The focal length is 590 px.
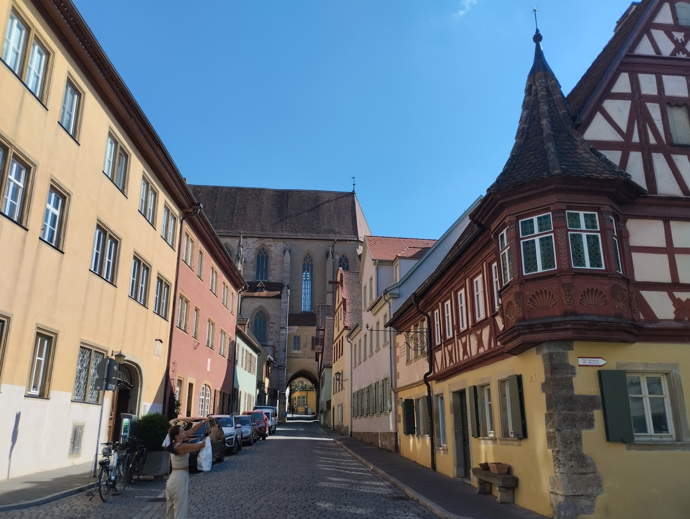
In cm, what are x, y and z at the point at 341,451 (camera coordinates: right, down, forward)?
(-15, 796, 2458)

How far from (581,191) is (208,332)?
2344 cm

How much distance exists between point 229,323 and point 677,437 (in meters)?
29.5

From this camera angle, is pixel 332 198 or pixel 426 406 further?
pixel 332 198

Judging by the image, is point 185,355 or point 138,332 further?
point 185,355

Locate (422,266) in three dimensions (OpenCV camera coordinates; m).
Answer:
(3.10, 0.26, 23.62)

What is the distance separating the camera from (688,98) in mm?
12242

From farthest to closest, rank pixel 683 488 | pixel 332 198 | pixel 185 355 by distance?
pixel 332 198 > pixel 185 355 > pixel 683 488

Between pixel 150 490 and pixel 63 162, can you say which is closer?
pixel 150 490

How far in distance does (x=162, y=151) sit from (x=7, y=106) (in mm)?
9560

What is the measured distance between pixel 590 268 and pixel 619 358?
1.58 metres

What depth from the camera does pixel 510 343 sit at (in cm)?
1058

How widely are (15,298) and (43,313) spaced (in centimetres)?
125

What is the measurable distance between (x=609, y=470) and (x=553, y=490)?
93cm

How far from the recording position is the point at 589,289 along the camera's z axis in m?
9.98

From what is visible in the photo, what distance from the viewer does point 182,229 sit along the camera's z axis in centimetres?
2508

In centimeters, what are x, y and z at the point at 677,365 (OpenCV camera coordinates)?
(569, 181, 1016)

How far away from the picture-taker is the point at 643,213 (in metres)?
11.1

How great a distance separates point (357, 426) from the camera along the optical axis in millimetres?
32688

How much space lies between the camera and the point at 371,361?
2839cm

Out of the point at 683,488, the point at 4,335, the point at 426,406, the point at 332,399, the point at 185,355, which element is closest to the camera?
the point at 683,488

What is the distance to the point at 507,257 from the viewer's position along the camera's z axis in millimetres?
10953

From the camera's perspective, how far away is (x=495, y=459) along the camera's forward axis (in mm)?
11945
